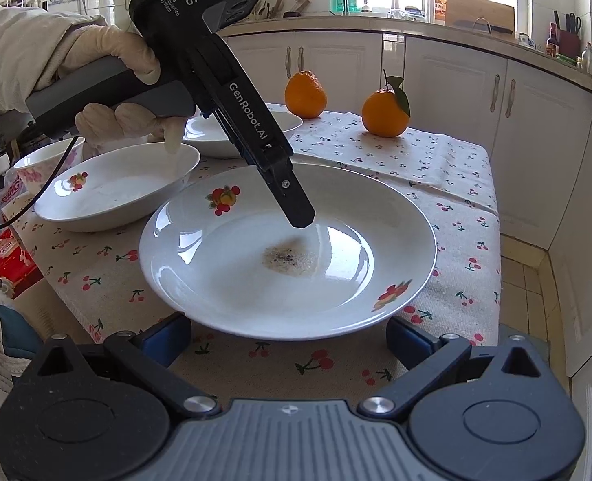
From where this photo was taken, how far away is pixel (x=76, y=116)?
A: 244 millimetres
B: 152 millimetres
B
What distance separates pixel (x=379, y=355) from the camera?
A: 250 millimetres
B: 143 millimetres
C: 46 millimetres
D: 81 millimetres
B
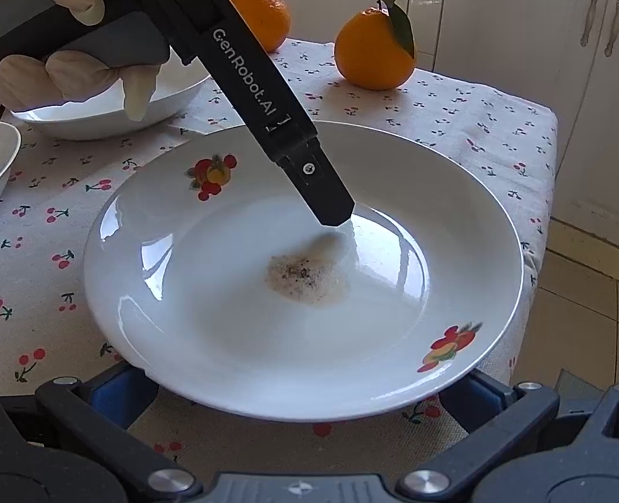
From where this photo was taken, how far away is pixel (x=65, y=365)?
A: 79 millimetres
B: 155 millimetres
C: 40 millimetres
B
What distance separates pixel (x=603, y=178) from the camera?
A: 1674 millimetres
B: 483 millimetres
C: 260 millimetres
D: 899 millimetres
D
